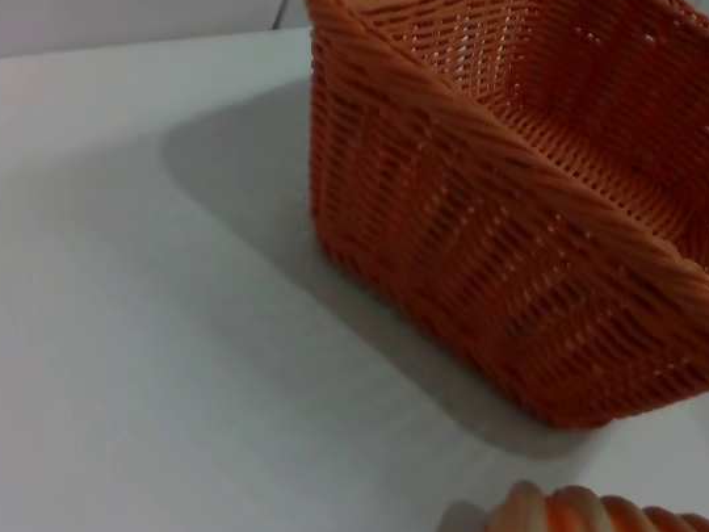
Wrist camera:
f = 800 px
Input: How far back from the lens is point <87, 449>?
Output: 9.0 inches
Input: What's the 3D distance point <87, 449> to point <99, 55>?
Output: 7.8 inches
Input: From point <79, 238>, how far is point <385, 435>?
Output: 5.0 inches
